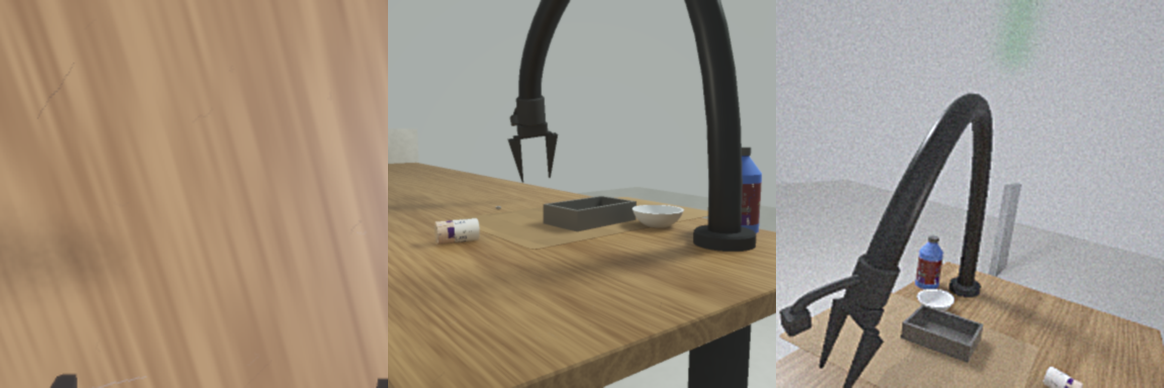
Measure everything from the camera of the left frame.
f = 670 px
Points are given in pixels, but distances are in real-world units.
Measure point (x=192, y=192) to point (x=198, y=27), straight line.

about 0.042 meters

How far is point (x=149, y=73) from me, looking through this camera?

about 0.168 meters

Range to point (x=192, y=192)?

about 0.176 meters

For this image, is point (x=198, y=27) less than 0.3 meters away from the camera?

yep

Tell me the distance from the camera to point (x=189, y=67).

about 0.169 meters

